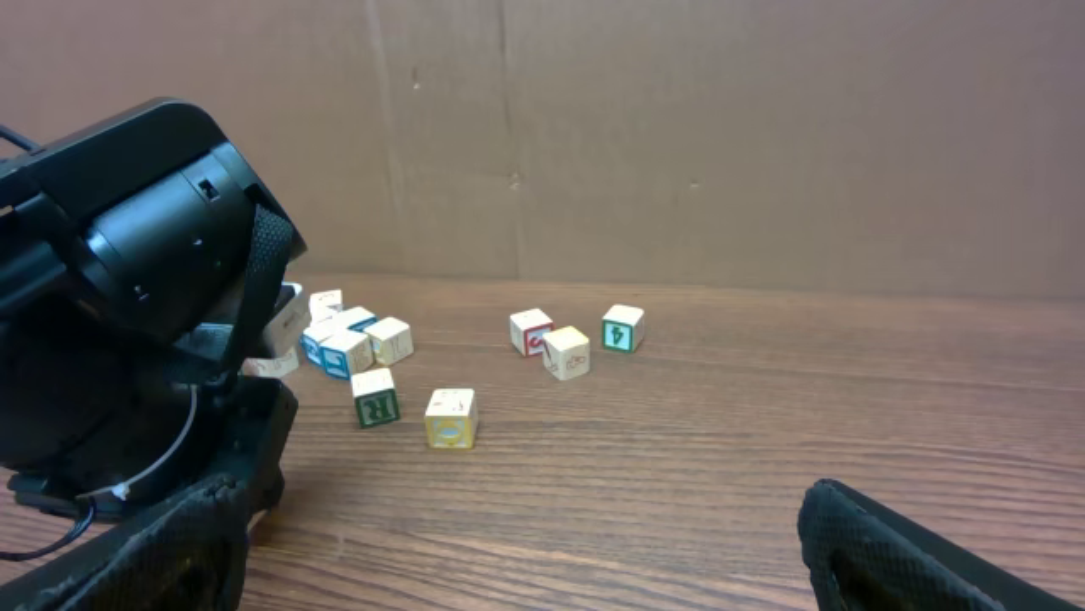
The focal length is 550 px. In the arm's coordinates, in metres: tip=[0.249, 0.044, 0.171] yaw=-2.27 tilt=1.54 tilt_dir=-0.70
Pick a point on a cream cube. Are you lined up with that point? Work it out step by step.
Cream cube: at (453, 409)
Spot straight below the gripper: below the picture
Offset right in the picture ≈ -0.066 m
Offset up in the picture ≈ 0.234 m
Picture right, in the arm's axes = (cos(yaw), sin(yaw)) = (cos(-2.27), sin(-2.27)) = (-0.644, -0.765)
Picture up, in the arm's axes = (-sin(yaw), cos(yaw)) = (0.765, -0.644)
Move = offset right × picture right + offset up × picture up = -0.066 × (-0.644, -0.765) + 0.234 × (0.765, -0.644) = (0.222, -0.100) m
New position = tip + move = (0.249, 0.044) + (0.222, -0.100) = (0.471, -0.056) m
Length of the move = √(0.222² + (-0.100)²) = 0.243 m
Lined up (within 0.02 m)? 0.243 ≥ 0.02, so no
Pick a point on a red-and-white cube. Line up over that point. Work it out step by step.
Red-and-white cube: at (529, 323)
Spot straight below the gripper: below the picture
Offset right in the picture ≈ -0.017 m
Offset up in the picture ≈ 0.356 m
Picture right, in the arm's axes = (cos(yaw), sin(yaw)) = (cos(-2.27), sin(-2.27)) = (-0.644, -0.765)
Picture up, in the arm's axes = (-sin(yaw), cos(yaw)) = (0.765, -0.644)
Move = offset right × picture right + offset up × picture up = -0.017 × (-0.644, -0.765) + 0.356 × (0.765, -0.644) = (0.283, -0.216) m
New position = tip + move = (0.249, 0.044) + (0.283, -0.216) = (0.532, -0.172) m
Length of the move = √(0.283² + (-0.216)²) = 0.356 m
Lined up before moving (within 0.02 m)? 0.356 ≥ 0.02, so no
